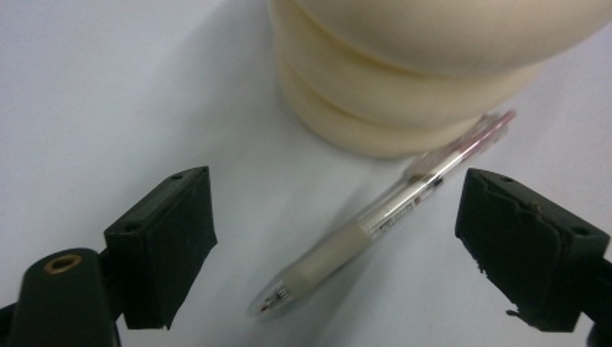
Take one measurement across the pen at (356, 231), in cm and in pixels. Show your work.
True size ≈ 14.4 cm
Edge pixels: (257, 314), (495, 117)
Size in the image = √((495 − 257)² + (314 − 117)²) = 309 px
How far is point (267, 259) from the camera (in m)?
0.136
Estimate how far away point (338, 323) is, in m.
0.130
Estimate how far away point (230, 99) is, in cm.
15.5
